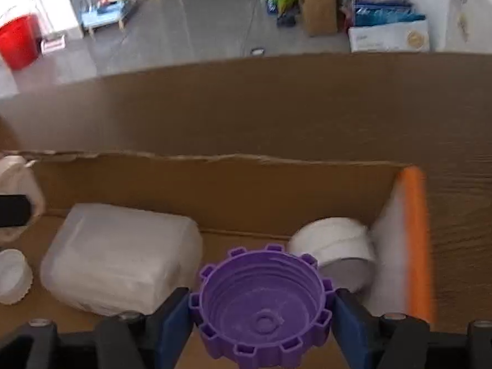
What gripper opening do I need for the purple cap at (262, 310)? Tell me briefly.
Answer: The estimated width of the purple cap at (262, 310) is 4.5 cm.
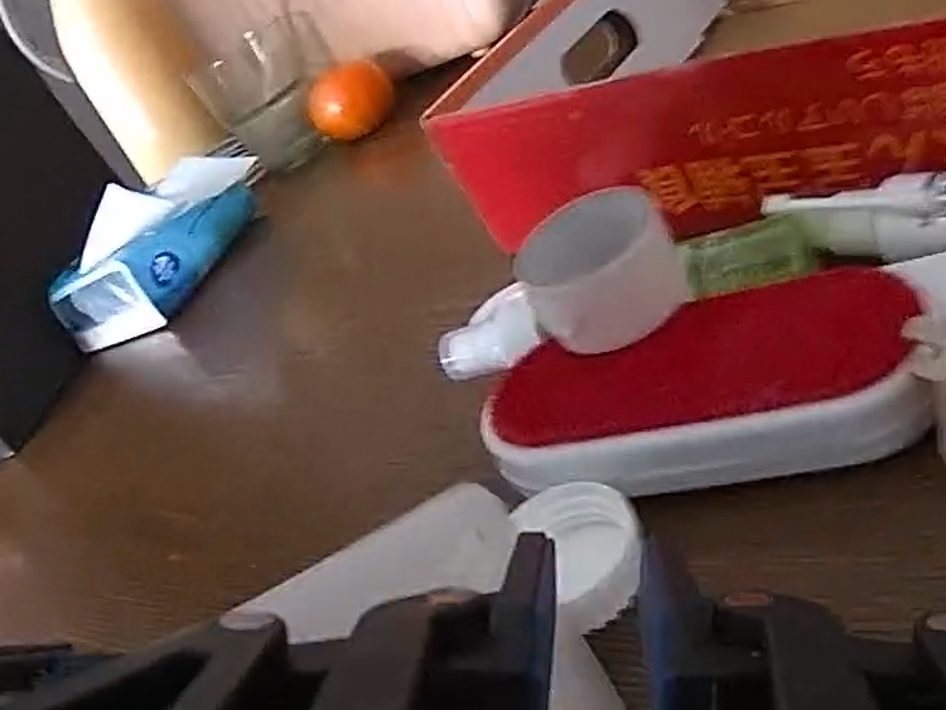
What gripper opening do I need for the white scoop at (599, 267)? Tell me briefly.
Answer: The estimated width of the white scoop at (599, 267) is 4.3 cm.
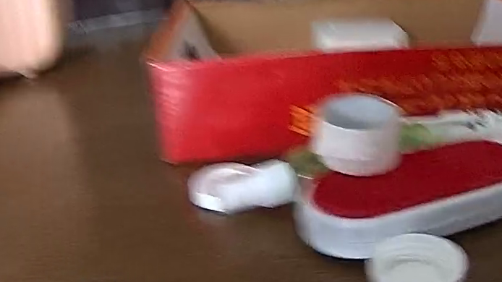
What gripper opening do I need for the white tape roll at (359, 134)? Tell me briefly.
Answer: The estimated width of the white tape roll at (359, 134) is 4.5 cm.
